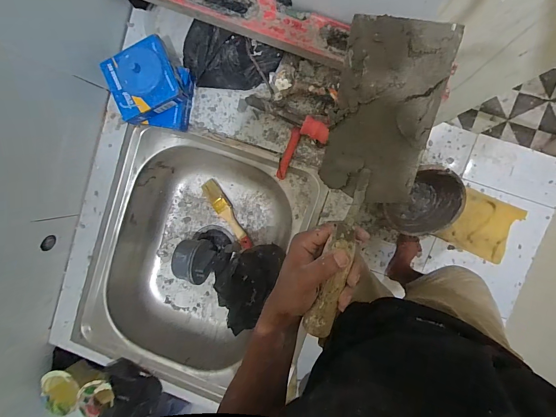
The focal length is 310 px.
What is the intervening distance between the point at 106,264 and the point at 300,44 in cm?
55.3

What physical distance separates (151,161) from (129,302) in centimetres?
30.3

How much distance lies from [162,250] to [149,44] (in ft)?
1.433

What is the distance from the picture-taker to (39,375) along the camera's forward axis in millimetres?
671

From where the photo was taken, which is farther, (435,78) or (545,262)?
(545,262)

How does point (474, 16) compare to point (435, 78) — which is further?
point (474, 16)

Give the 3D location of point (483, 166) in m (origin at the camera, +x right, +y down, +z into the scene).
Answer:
(0.865, -0.177, 1.324)

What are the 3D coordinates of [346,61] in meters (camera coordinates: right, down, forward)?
(0.065, -0.140, 0.298)

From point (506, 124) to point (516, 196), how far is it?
318 mm

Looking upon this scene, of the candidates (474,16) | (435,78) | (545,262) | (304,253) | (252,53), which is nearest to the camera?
(435,78)

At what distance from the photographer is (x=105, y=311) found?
0.637 meters

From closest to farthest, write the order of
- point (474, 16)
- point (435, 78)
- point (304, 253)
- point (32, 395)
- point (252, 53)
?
point (435, 78), point (304, 253), point (474, 16), point (252, 53), point (32, 395)

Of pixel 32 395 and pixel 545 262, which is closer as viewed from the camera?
pixel 32 395

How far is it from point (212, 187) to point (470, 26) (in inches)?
20.77

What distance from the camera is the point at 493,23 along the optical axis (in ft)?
1.358

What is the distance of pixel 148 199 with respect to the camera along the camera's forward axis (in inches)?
26.47

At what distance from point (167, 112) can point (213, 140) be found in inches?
3.56

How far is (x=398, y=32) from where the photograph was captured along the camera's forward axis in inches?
10.60

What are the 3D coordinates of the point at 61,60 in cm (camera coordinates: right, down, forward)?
(-37.3, -25.6, 54.1)

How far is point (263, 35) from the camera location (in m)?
0.492

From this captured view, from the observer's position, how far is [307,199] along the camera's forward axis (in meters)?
0.575

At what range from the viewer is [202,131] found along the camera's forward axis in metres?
0.578

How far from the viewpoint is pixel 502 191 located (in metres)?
1.312
